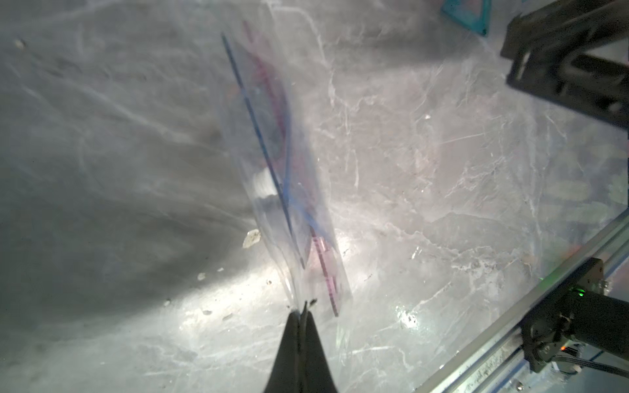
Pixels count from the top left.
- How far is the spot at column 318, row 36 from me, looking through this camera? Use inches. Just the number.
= 5.9
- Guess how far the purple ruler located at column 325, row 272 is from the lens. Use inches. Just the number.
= 6.4
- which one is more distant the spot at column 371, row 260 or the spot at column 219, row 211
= spot at column 371, row 260
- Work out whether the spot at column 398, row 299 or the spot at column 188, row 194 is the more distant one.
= spot at column 398, row 299
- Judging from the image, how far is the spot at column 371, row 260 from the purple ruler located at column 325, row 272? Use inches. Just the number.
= 1.7
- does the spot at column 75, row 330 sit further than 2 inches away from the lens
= Yes
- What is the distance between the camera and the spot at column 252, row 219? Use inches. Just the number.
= 5.6
